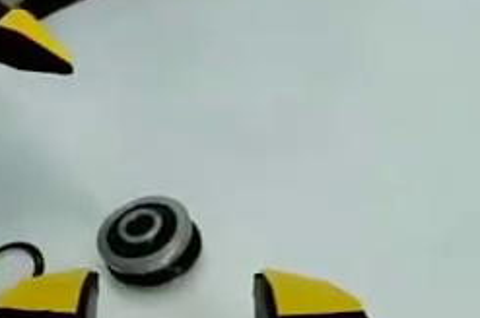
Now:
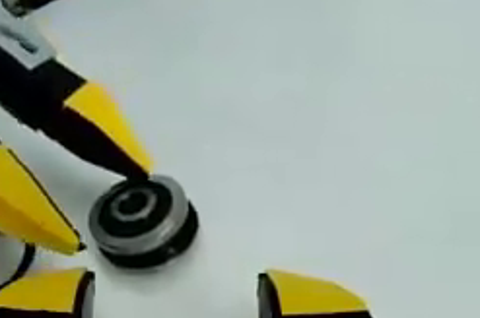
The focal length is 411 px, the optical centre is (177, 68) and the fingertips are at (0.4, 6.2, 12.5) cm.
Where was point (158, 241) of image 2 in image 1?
[164, 262]
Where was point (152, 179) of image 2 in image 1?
[158, 200]
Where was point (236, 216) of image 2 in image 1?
[237, 226]
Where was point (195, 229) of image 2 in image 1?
[198, 250]
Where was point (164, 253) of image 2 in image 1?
[169, 272]
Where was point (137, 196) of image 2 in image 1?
[143, 218]
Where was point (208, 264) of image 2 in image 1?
[211, 281]
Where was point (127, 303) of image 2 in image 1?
[132, 317]
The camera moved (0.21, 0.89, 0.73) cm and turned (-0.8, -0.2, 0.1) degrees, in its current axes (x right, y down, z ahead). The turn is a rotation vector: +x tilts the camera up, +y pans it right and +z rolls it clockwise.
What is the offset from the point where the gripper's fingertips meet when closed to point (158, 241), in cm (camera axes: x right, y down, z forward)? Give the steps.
Same point in image 1: (164, 262)
Lens distortion: too large to triangulate
Depth ≈ 14.3 cm
Right of the camera ≈ -0.7 cm
Down from the camera ≈ 6.4 cm
Offset = (right, down, depth) - fingertips = (-0.7, 6.4, 14.3) - (0.4, 6.2, 12.5) = (-1.1, 0.2, 1.8) cm
Between the fingers? no
